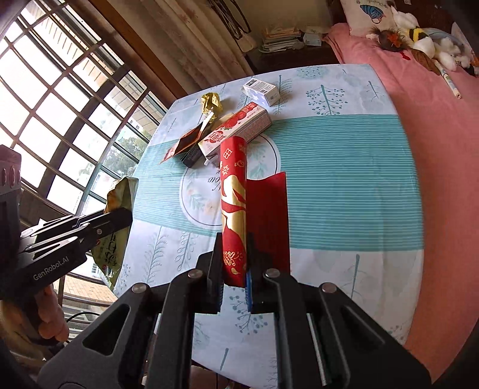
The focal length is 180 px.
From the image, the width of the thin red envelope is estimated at 0.013 m.
